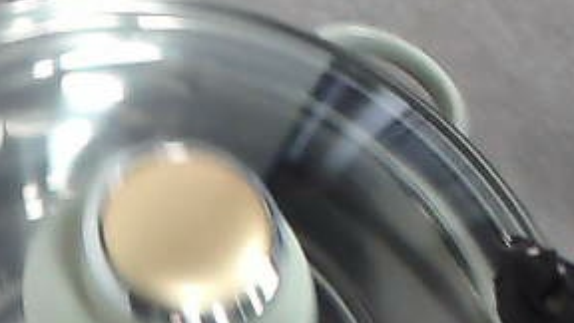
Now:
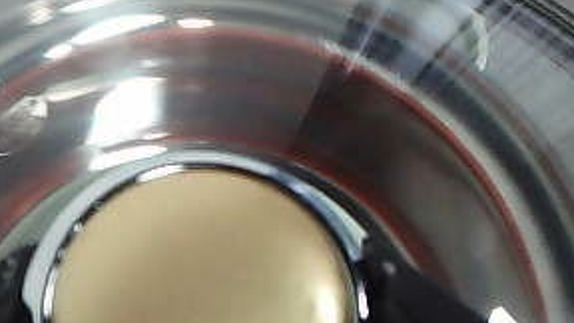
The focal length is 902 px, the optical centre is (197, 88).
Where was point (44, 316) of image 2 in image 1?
moved
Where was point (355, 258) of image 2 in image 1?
moved
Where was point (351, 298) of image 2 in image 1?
moved
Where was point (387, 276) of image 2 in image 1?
on the gripper
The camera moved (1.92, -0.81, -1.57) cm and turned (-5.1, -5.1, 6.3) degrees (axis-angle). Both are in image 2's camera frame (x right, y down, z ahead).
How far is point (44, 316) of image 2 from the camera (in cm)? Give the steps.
Same point in image 1: it moved, so can't triangulate
Estimated depth ≈ 10.8 cm
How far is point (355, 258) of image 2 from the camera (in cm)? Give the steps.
Same point in image 1: it moved, so can't triangulate
Estimated depth ≈ 11.2 cm
